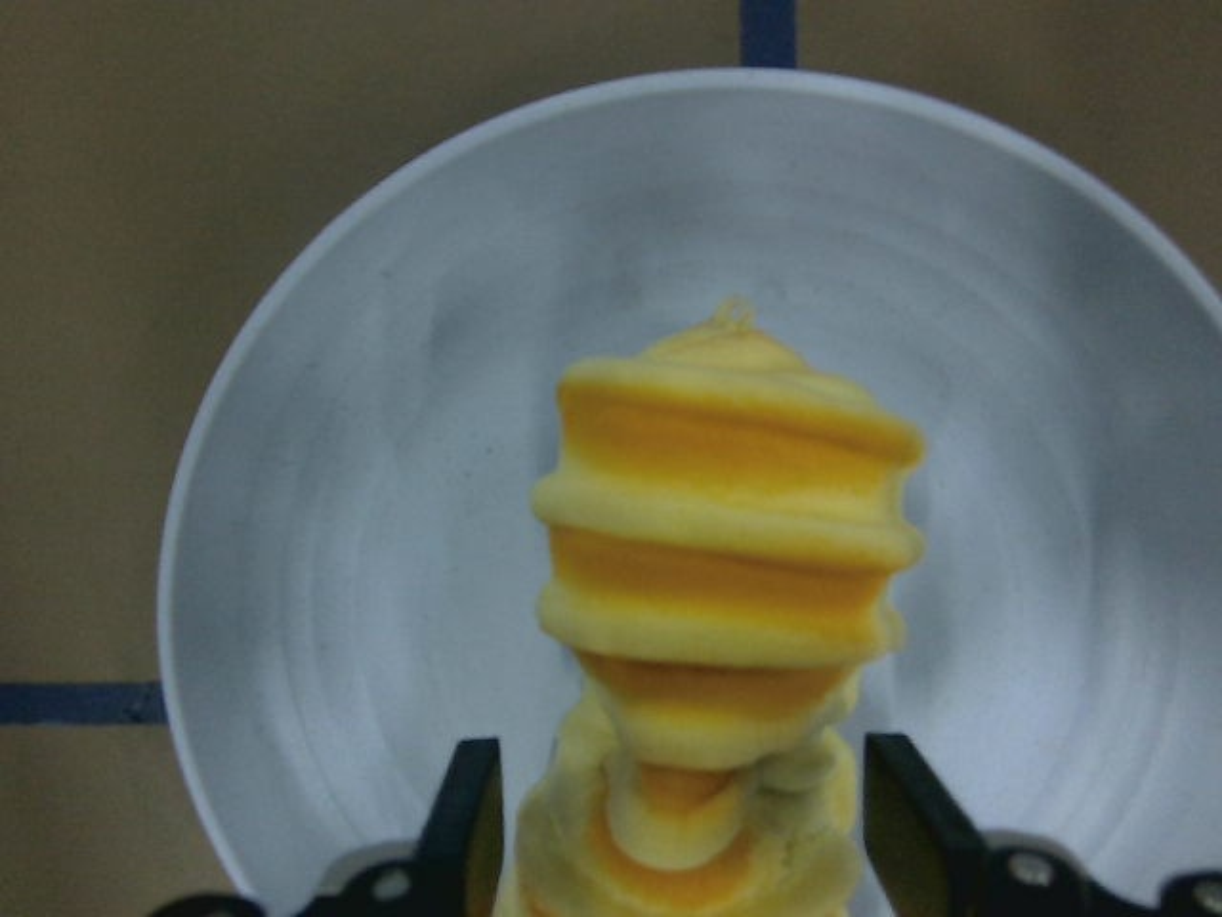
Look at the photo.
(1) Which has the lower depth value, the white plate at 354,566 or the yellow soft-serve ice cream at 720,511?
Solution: the yellow soft-serve ice cream
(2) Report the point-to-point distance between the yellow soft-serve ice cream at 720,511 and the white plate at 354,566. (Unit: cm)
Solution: 8.8cm
